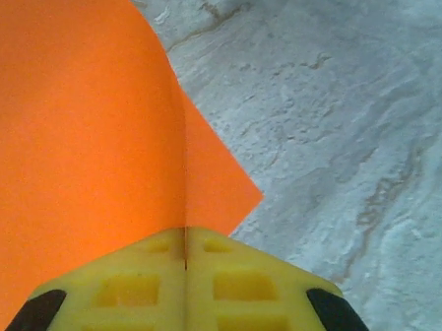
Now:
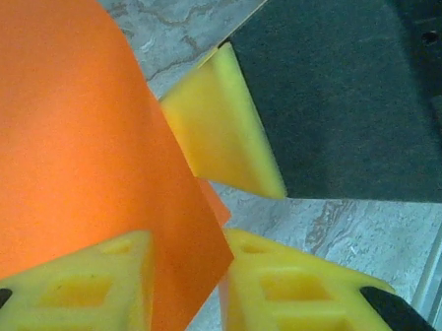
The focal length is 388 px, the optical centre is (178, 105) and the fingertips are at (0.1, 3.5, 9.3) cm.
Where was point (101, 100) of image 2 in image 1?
[118, 79]
